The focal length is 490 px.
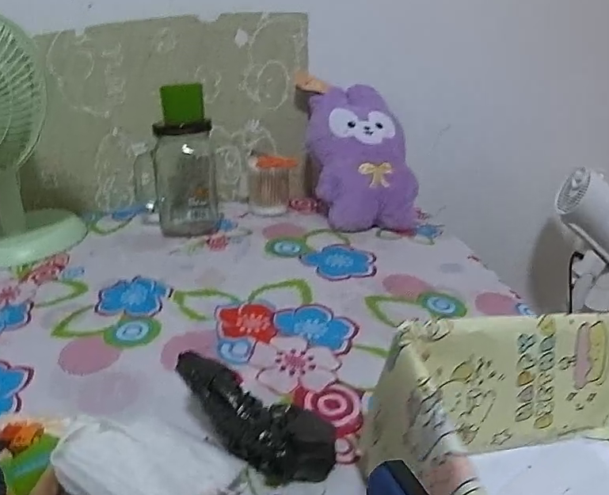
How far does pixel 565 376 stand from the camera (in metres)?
0.25

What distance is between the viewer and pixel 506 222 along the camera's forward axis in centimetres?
83.7

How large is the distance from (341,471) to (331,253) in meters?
0.32

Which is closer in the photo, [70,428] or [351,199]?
[70,428]

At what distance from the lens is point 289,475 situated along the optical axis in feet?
0.78

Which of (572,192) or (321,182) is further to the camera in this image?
(572,192)

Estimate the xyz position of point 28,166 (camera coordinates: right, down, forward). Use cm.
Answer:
(-40.3, -13.6, 64.6)

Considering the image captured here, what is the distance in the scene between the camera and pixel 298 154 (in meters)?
0.73

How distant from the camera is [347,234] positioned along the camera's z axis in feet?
2.00

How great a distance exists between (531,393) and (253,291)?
283mm

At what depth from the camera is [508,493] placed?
23.5cm

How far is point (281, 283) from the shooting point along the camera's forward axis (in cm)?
47.8

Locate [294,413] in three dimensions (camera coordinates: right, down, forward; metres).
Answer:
(-0.004, 0.093, 0.266)

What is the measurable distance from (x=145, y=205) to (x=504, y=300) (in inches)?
20.27

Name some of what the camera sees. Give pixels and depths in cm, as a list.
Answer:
- yellow-green patterned box [546,375]: 24.4 cm
- purple plush [364,158]: 61.6 cm
- black crumpled bag [253,423]: 23.9 cm

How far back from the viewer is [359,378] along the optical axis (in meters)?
0.34

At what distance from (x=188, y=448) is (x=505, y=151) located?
29.56 inches

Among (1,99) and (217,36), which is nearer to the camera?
(1,99)
